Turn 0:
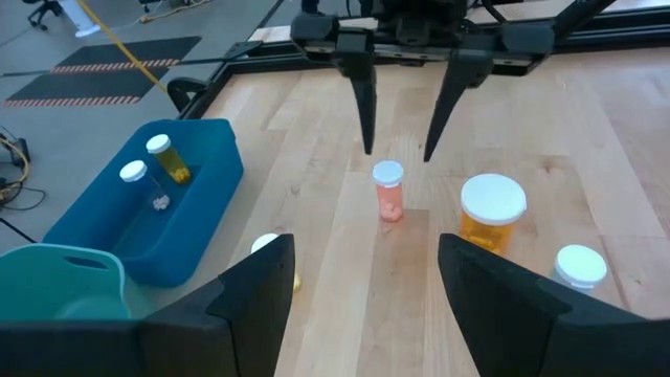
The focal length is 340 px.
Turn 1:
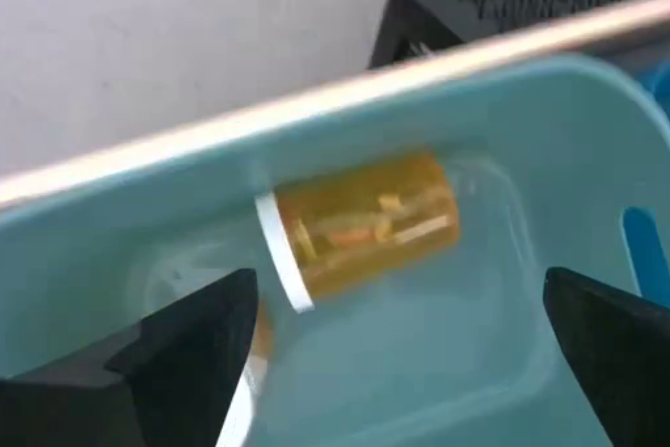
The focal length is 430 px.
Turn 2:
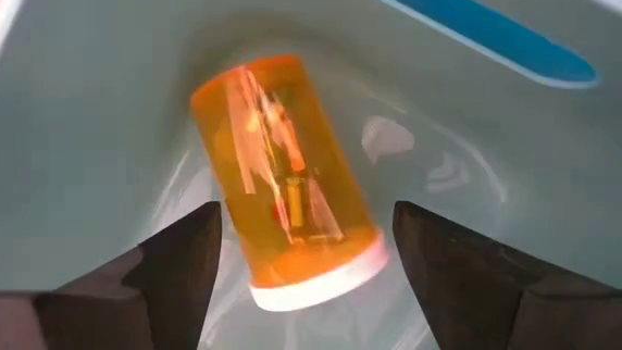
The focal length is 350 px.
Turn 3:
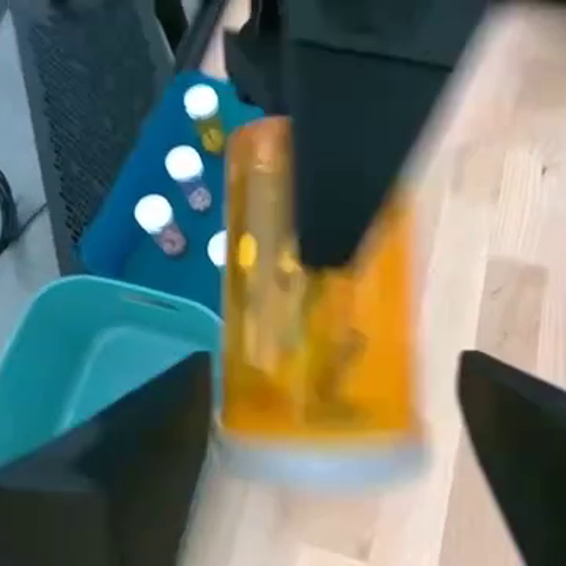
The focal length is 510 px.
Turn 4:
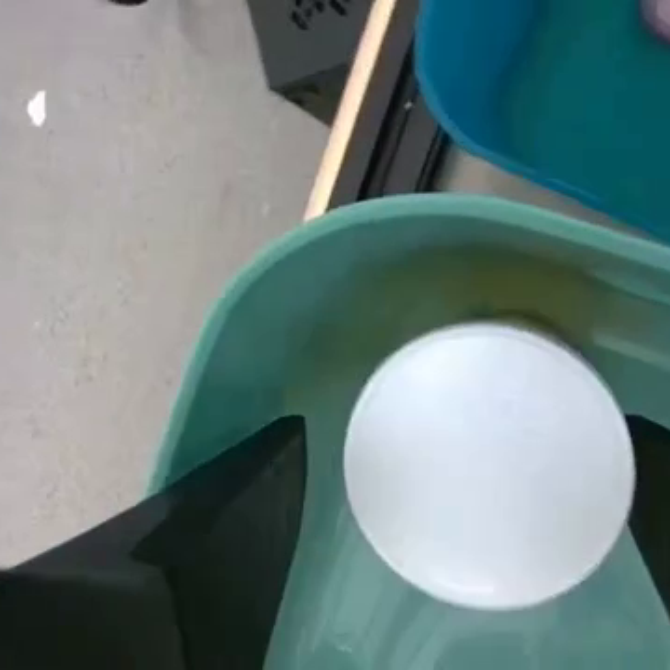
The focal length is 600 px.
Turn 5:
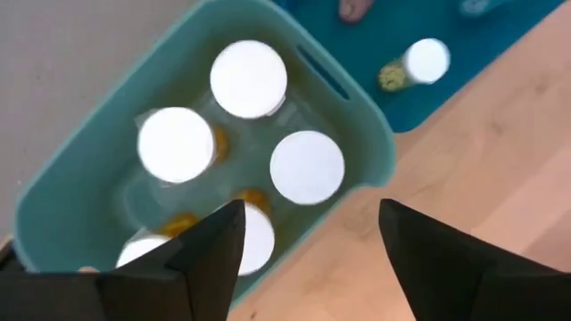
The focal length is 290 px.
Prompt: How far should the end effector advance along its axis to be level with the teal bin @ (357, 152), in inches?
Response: Approximately 3.9 inches

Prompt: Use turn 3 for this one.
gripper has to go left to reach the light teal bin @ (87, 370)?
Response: Yes

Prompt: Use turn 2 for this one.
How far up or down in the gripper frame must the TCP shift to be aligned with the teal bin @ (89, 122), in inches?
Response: Up by 1.4 inches

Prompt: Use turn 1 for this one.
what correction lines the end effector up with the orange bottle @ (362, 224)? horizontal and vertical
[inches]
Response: Left by 0.4 inches; up by 0.0 inches

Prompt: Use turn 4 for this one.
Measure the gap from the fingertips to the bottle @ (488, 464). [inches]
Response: Approximately 0.9 inches

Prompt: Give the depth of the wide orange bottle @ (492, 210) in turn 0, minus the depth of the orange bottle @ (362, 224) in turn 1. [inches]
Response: 3.6 inches

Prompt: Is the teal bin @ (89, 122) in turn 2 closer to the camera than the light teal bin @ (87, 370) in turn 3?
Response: Yes

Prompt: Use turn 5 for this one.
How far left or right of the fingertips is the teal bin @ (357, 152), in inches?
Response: Right by 1.5 inches

